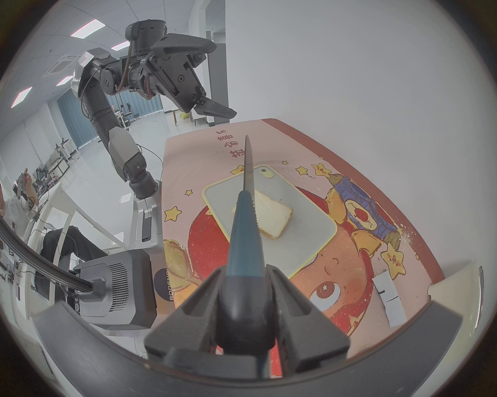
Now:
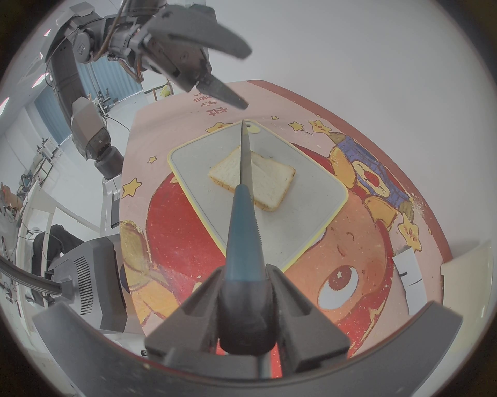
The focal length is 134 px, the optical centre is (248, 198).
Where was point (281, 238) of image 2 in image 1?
[284, 259]
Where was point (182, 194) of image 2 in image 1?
[216, 224]
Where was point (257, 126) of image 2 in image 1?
[270, 171]
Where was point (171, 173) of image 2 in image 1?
[206, 206]
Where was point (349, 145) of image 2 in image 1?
[345, 185]
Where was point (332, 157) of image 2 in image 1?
[328, 198]
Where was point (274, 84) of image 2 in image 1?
[285, 123]
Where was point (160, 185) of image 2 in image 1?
[198, 215]
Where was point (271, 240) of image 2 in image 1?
[277, 260]
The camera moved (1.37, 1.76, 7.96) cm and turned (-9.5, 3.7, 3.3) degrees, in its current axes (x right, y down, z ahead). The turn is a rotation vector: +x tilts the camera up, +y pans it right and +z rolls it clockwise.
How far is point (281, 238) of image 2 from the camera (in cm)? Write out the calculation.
Same point in image 1: (284, 259)
Lens distortion: small
Without the rotation = (284, 259) rotated by (9.5, -3.7, -3.3) degrees = (276, 231)
Shift in y = 231 − 238 = -7 px, too small to triangulate
Estimated depth ≈ 14.3 cm
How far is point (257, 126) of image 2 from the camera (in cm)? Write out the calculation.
Same point in image 1: (270, 171)
Lens distortion: too large to triangulate
Estimated depth ≈ 26.3 cm
